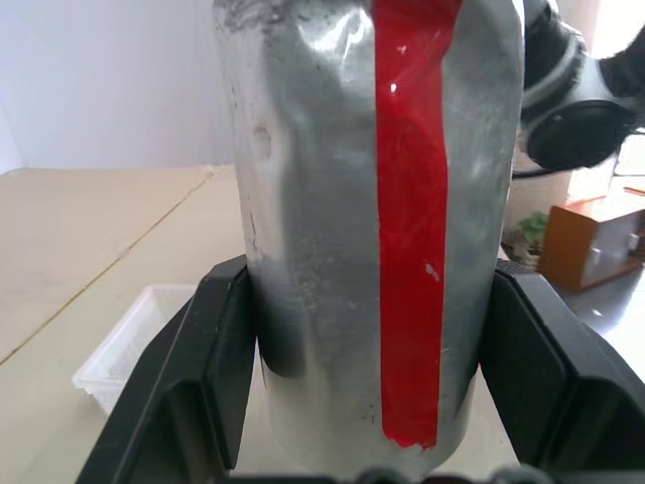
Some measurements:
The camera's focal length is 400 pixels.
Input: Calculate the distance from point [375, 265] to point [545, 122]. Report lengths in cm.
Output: They're about 25.8 cm apart.
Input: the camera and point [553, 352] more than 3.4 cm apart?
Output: Yes.
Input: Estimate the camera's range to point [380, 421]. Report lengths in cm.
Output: Around 7.7 cm.
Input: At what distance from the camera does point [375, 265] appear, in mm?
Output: Around 64 mm.
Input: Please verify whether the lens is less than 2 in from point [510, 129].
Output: No.
